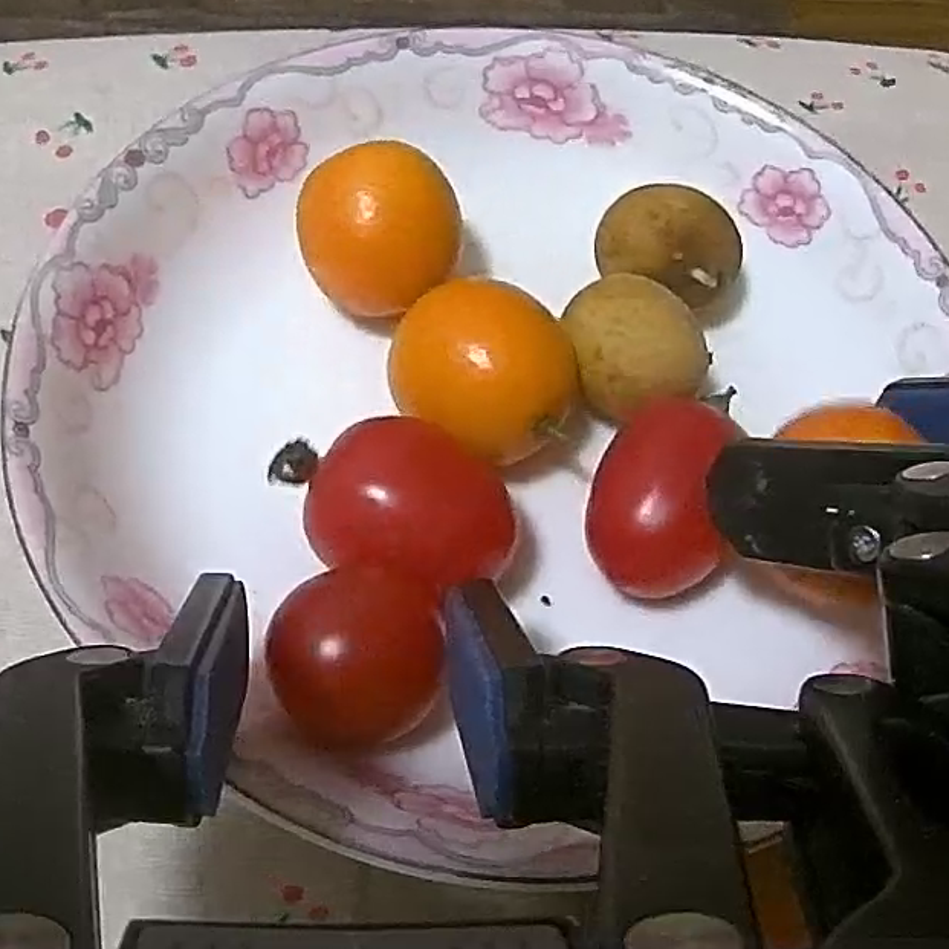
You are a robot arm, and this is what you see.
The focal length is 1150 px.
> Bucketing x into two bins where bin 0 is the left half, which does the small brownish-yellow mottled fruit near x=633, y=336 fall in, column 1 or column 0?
column 1
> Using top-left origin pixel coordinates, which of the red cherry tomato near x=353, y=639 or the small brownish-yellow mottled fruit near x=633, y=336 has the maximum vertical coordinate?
the red cherry tomato
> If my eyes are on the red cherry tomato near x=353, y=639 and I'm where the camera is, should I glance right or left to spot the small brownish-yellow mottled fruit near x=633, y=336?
right
